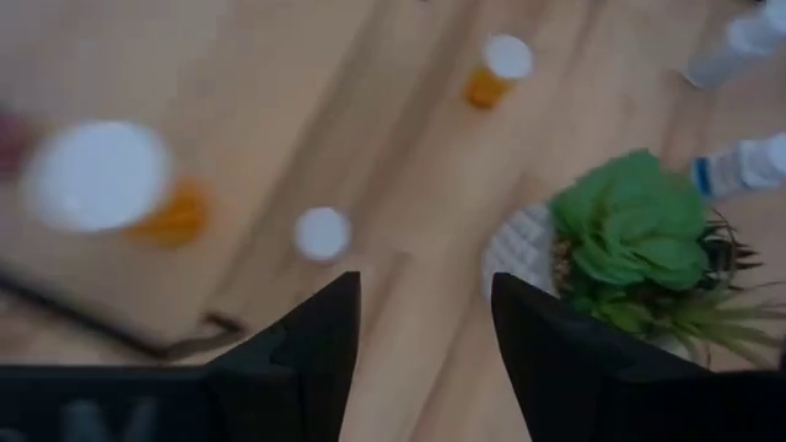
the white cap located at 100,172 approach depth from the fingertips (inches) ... 2.1
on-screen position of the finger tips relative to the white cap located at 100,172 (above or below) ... below
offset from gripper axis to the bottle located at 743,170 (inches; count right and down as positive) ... [13.0, 1.0]
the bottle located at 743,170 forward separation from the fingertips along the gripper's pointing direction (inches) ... 11.3
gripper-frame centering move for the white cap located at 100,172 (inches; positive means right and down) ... [-4.9, -0.9]
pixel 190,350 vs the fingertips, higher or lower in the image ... lower
